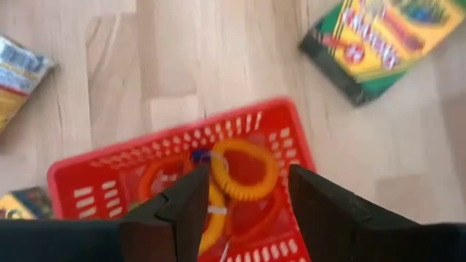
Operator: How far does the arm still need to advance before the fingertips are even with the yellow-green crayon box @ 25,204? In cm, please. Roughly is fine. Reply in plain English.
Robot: Looks like 5 cm.
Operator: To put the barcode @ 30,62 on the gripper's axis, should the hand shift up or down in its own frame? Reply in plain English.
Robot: Go up.
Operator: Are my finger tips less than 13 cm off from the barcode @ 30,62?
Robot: no
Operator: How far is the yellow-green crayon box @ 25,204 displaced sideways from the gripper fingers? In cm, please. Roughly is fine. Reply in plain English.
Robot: Probably 16 cm left.
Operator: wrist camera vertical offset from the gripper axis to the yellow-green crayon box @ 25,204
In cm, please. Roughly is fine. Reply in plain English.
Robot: Target offset 5 cm down.
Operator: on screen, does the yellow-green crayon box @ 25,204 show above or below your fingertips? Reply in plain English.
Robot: In the photo, the yellow-green crayon box @ 25,204 is below the fingertips.
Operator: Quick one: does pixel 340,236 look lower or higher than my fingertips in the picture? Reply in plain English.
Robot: In the picture, pixel 340,236 appears lower than the fingertips.
